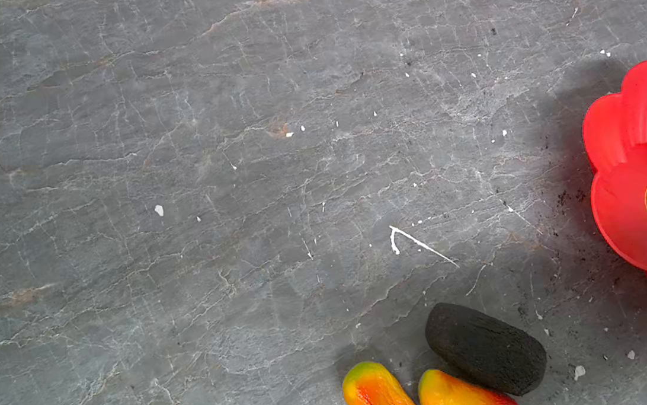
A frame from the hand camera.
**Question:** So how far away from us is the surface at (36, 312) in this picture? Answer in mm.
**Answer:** 332

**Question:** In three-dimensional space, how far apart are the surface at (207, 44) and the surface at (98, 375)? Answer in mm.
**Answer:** 300

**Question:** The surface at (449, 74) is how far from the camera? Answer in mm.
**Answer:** 419

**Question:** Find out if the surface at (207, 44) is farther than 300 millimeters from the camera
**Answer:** yes

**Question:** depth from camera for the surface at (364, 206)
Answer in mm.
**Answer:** 363

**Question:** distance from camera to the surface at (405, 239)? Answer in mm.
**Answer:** 352

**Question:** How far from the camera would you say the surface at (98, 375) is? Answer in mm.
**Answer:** 314

